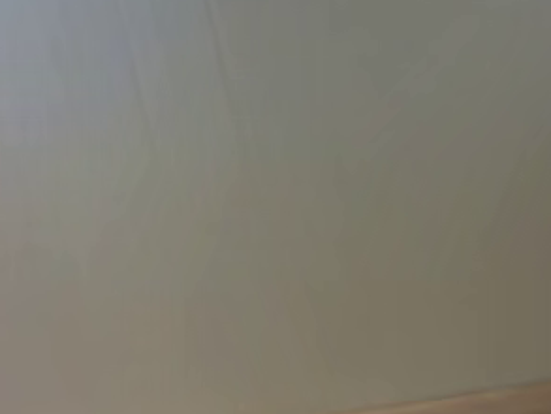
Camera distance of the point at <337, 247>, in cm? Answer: The point at <337, 247> sits about 64.5 cm away.
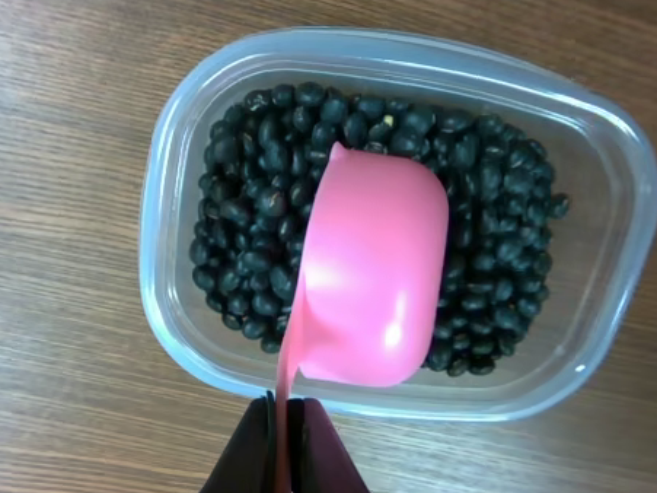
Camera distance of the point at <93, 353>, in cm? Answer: The point at <93, 353> sits about 22.3 cm away.
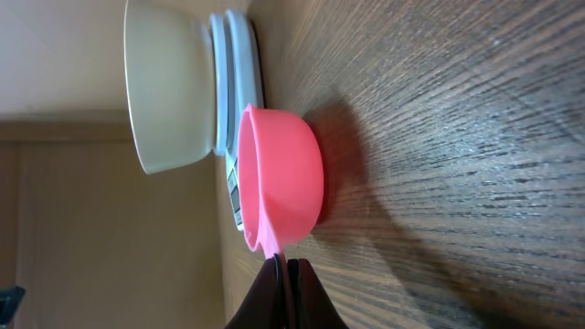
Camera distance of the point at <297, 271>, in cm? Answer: The point at <297, 271> sits about 8.2 cm away.
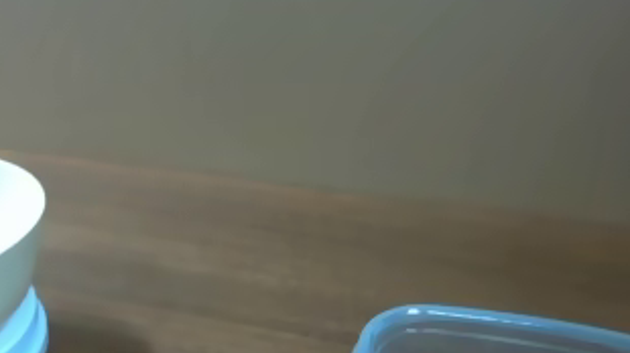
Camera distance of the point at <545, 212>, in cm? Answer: The point at <545, 212> sits about 62.5 cm away.
